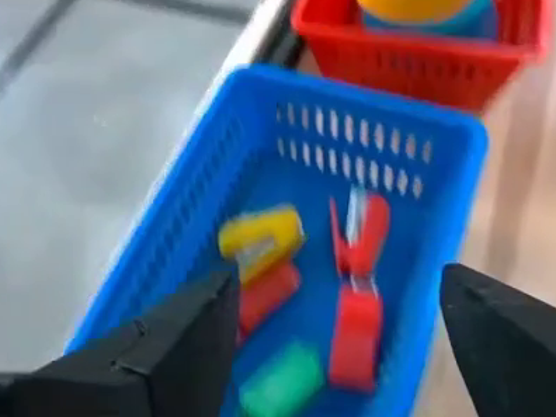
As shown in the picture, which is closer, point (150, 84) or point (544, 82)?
point (544, 82)

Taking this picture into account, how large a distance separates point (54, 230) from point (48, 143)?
0.31m

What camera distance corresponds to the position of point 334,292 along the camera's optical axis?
0.646ft

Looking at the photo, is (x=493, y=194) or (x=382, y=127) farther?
(x=493, y=194)

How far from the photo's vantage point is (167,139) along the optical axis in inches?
52.33

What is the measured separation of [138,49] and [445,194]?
153.1 cm

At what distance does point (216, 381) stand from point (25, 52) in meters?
1.83

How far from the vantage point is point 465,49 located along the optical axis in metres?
0.19

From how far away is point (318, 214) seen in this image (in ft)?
0.70

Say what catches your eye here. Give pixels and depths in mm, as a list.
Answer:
- red bin [413,61]: 204 mm
- yellow stapler [261,237]: 196 mm
- red stapler [358,294]: 177 mm
- blue bin [440,124]: 171 mm
- green stapler [281,388]: 168 mm

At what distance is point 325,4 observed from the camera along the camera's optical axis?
217 mm

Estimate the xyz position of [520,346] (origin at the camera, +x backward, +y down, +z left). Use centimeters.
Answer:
(-7.3, 2.3, -4.0)

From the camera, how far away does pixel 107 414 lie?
1.91 inches

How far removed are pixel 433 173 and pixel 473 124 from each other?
0.098ft

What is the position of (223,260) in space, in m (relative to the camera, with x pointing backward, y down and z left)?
(-0.203, 0.023, 0.024)

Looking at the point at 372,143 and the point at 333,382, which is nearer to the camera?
the point at 333,382

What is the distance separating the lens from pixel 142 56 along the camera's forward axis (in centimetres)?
150.3

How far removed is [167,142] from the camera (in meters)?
1.32
